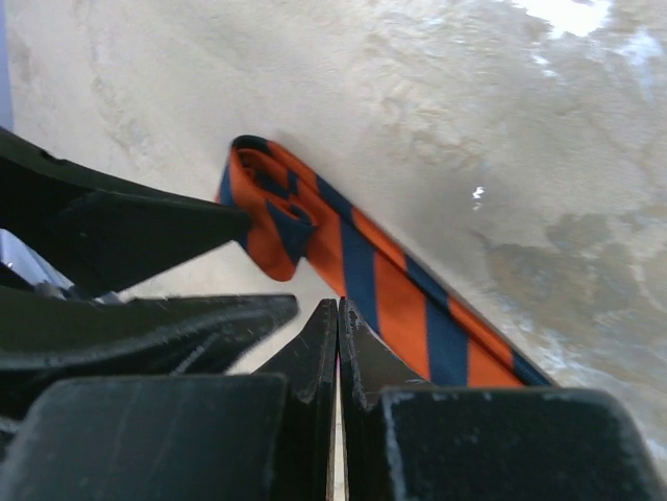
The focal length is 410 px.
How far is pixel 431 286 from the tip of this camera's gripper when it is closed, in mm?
53

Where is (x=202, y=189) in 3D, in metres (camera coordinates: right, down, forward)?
(-0.092, -0.045, 0.271)

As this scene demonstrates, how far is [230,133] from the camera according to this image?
240 millimetres

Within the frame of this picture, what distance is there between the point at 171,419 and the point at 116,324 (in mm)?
92

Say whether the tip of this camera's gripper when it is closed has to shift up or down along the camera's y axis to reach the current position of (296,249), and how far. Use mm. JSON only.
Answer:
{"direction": "up", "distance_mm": 21}

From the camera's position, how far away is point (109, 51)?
0.29 meters

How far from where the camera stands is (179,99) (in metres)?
0.26

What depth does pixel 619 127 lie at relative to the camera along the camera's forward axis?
130 millimetres

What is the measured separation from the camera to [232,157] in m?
0.20

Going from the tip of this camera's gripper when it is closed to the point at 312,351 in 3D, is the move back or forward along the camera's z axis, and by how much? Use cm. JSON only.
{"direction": "back", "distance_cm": 5.6}

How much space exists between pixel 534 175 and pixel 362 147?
76 millimetres

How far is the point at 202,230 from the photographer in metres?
0.18

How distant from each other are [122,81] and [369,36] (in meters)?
0.21

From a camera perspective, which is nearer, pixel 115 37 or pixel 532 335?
pixel 532 335

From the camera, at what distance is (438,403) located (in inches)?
1.28

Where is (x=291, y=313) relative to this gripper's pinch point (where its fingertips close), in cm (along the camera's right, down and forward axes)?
(-1.9, 0.5, 1.5)

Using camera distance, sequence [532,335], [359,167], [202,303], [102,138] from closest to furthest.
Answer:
[202,303] < [532,335] < [359,167] < [102,138]

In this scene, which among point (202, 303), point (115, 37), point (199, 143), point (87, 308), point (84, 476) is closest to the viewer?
point (84, 476)

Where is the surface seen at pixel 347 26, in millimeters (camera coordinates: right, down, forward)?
(3, -100, 177)

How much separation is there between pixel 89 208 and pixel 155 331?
0.06m

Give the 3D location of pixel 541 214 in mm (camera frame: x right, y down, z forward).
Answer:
(74, -16, 152)

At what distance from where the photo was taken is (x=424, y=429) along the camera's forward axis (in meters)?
0.03

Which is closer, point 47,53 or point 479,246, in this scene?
point 479,246

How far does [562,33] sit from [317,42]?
10.4cm

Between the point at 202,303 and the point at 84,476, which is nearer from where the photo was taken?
the point at 84,476

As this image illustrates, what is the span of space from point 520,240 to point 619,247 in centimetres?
3.3

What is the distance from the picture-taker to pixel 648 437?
150mm
